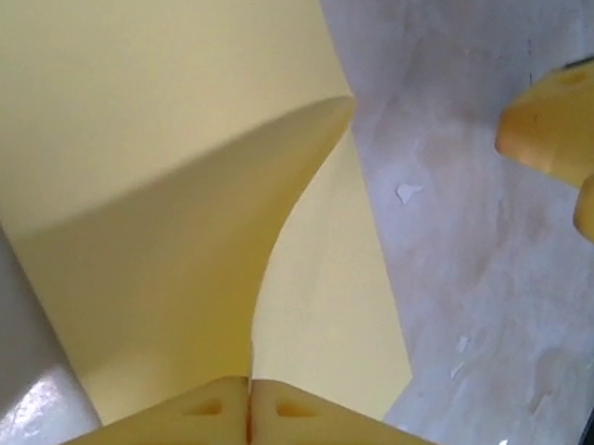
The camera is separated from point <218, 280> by 13.1 cm.
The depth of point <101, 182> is 10.6 cm.
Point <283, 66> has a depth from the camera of 14.2 cm.
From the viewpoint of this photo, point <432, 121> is 20.0 cm away.
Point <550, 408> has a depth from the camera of 31.1 cm.
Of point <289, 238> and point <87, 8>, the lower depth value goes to point <87, 8>.
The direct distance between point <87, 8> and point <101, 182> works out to 3.2 cm.
